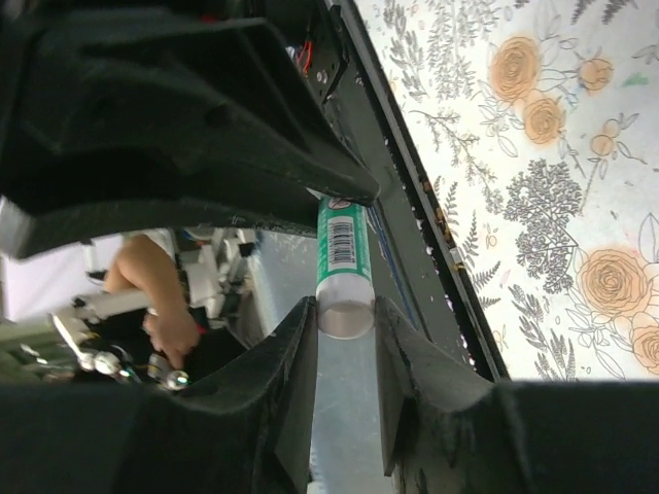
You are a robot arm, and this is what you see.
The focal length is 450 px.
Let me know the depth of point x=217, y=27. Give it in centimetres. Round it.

That's 14 cm.

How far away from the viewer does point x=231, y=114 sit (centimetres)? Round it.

13 cm from the camera.

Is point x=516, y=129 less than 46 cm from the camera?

yep

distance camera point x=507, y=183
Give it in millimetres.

That's 302 mm.

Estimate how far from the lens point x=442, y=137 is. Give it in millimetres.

Point x=442, y=137 sits about 355 mm away.

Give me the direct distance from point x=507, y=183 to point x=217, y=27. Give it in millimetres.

The distance is about 228 mm.

